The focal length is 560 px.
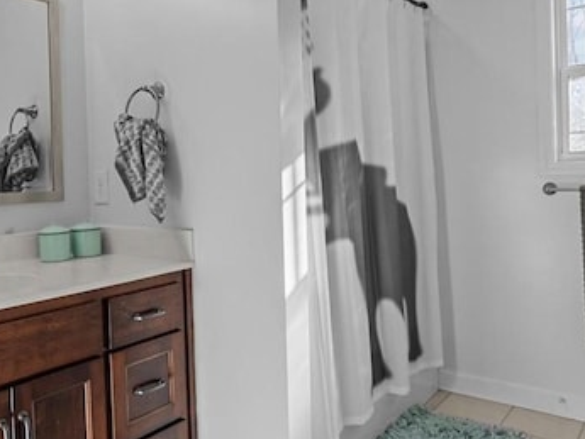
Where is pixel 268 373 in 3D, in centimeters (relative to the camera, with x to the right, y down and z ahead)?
(-8, 47, 177)

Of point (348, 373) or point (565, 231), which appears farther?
point (565, 231)

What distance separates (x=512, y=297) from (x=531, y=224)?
0.39m

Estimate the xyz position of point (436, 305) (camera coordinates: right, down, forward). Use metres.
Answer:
(0.70, 0.42, 2.87)

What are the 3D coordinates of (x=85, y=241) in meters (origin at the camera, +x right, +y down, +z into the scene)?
(-0.77, 0.08, 2.04)

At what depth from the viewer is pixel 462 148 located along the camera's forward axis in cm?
307

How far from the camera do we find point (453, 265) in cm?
317

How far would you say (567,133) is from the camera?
2840mm

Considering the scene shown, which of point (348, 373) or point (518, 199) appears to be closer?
point (348, 373)

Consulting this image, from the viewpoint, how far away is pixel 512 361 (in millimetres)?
3026

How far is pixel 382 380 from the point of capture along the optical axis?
2467 mm

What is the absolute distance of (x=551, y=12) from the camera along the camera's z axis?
2.76m

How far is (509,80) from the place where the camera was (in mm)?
2886

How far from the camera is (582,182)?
2758mm

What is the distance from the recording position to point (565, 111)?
2832 mm

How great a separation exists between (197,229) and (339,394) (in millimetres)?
845

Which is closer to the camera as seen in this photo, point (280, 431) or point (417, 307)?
point (280, 431)

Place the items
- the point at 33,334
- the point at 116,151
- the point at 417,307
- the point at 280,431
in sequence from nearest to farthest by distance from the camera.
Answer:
1. the point at 33,334
2. the point at 280,431
3. the point at 116,151
4. the point at 417,307

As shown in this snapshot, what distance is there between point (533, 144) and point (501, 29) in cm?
60

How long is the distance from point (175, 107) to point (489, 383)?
2.23 m

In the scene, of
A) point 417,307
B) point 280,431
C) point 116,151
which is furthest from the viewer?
point 417,307

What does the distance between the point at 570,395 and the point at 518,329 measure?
37cm

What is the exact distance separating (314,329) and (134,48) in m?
1.21
